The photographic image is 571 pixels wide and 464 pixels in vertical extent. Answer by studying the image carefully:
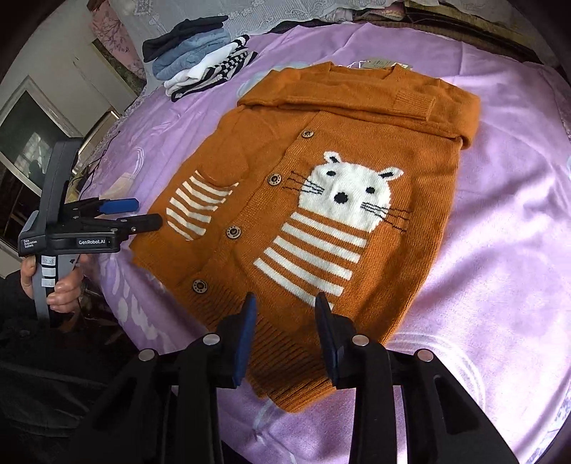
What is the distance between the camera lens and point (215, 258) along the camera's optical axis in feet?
0.588

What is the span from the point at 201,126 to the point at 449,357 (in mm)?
438

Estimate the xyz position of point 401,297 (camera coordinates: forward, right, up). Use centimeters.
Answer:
(11.4, 6.7, -3.2)

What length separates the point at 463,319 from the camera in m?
0.099

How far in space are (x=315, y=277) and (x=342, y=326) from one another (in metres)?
0.058

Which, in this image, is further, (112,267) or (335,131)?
(112,267)

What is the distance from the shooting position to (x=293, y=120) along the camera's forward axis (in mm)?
229

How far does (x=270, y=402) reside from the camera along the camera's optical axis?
11.4 centimetres

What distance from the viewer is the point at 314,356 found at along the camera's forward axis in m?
0.120

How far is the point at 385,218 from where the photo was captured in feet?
0.475

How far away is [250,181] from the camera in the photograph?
0.207 metres

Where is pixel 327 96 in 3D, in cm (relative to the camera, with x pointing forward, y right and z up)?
(22.2, 4.8, 18.0)

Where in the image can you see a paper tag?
[382,64]

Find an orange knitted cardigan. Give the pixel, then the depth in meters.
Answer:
[428, 186], 0.142 meters

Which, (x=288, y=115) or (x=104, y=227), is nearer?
(x=104, y=227)

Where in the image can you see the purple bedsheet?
[500,250]

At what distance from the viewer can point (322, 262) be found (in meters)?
0.149

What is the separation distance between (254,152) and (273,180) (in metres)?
0.061

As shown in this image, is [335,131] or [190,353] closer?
[190,353]

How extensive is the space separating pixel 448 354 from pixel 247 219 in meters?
0.185
